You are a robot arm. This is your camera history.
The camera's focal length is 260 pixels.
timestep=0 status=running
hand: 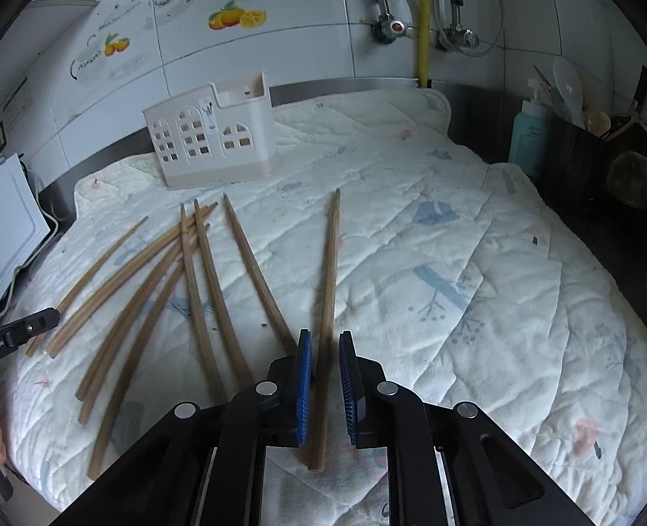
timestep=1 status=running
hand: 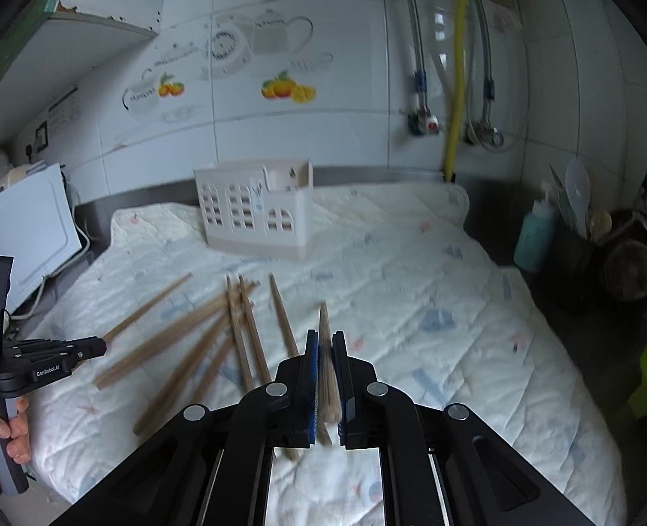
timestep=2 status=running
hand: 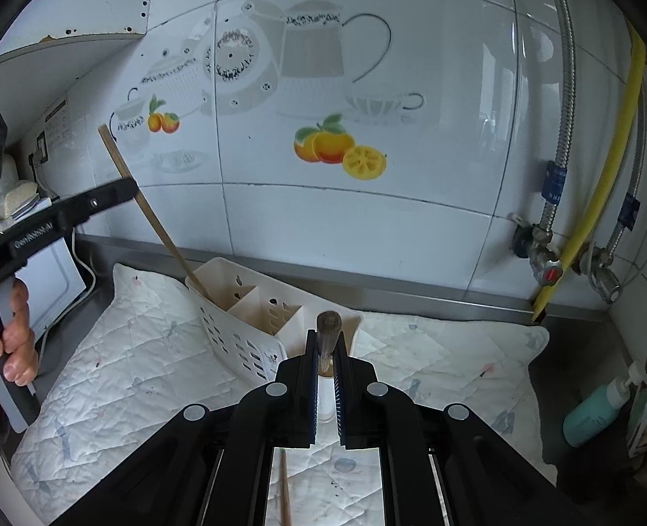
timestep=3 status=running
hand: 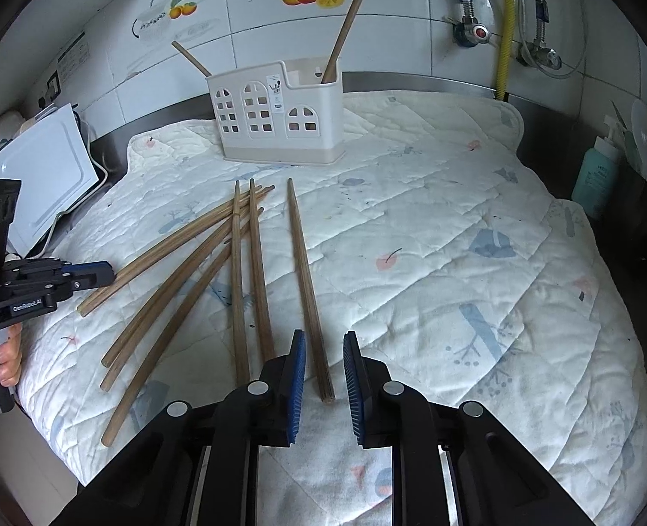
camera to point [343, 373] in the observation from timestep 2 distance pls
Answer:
Approximately 8.6 centimeters.
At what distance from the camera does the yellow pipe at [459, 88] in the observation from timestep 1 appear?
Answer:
Approximately 35.5 centimeters.
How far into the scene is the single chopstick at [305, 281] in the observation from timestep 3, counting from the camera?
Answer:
Approximately 17.5 centimeters.
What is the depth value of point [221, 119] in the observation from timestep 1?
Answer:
Approximately 42.7 centimeters.
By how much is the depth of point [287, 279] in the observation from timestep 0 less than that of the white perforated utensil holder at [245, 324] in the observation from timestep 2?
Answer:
4.9 centimeters.
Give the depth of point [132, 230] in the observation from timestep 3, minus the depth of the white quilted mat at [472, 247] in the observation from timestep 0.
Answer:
8.3 centimeters.
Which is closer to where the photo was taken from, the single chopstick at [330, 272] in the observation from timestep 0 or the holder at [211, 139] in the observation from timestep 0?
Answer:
The single chopstick.
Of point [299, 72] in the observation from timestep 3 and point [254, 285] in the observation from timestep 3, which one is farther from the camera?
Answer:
Point [299, 72] in the observation from timestep 3.
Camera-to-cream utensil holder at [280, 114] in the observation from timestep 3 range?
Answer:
Approximately 28.9 centimeters.
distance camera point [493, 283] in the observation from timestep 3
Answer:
Approximately 16.1 centimeters.
